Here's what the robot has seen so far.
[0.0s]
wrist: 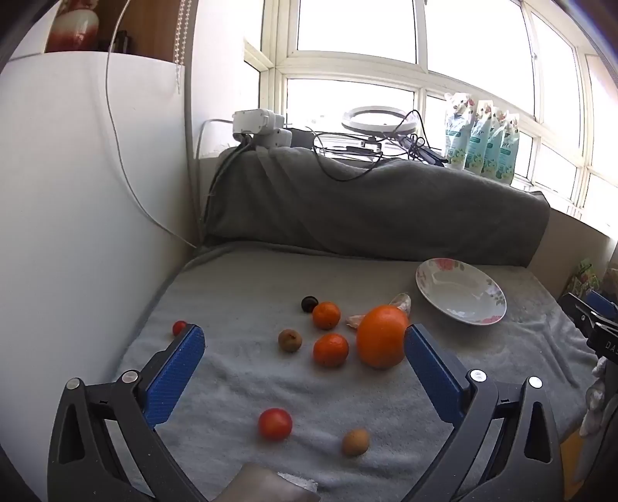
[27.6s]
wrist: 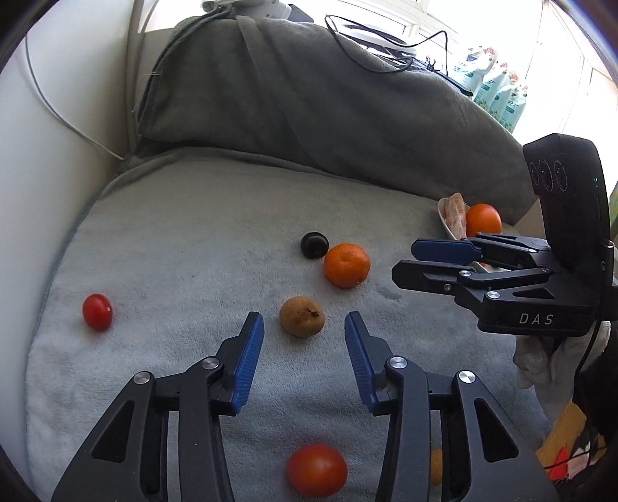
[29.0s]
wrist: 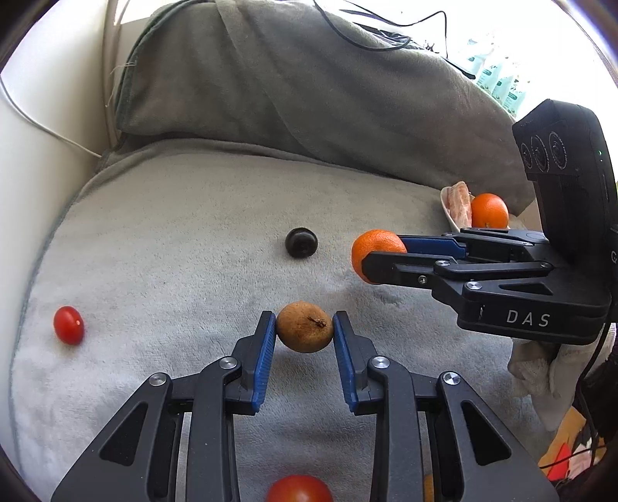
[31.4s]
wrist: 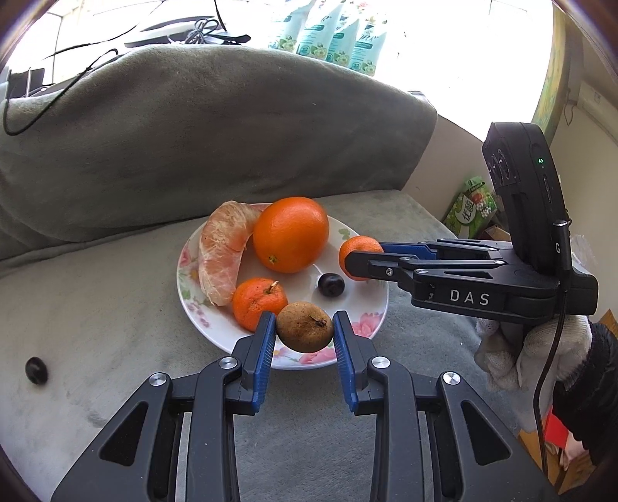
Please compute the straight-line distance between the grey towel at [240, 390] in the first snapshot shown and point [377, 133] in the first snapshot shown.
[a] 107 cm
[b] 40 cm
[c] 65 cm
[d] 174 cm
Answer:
c
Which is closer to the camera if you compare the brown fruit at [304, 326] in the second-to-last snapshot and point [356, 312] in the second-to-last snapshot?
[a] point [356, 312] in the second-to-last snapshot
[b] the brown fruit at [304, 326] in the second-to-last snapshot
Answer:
b
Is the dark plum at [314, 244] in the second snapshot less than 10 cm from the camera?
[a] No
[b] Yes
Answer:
a
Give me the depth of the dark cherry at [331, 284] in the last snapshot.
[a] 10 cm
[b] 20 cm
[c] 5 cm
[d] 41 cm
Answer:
b
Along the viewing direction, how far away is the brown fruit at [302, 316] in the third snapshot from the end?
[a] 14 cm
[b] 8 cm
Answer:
a
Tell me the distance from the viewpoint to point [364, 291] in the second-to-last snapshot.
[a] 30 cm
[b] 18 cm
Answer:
b
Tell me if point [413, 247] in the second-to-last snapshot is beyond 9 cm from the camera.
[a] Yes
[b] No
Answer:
a
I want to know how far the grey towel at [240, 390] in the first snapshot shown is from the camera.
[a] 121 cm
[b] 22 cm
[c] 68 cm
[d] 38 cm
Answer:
b
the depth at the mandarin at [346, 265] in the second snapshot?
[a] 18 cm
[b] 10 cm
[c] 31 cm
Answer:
a
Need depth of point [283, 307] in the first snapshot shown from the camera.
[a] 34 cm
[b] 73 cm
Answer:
a
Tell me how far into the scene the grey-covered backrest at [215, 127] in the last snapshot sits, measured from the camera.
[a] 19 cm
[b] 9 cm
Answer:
a
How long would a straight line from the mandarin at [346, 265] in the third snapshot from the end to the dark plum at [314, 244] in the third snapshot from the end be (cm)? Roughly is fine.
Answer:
4 cm.
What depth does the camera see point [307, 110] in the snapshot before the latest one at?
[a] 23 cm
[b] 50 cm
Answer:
a
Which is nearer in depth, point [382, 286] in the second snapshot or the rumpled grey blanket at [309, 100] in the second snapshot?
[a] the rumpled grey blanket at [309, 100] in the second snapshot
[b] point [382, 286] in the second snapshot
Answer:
b
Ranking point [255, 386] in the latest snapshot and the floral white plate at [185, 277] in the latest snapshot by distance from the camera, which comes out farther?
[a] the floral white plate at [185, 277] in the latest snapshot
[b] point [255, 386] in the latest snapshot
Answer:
a
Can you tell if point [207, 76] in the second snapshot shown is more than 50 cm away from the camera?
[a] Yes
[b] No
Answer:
b
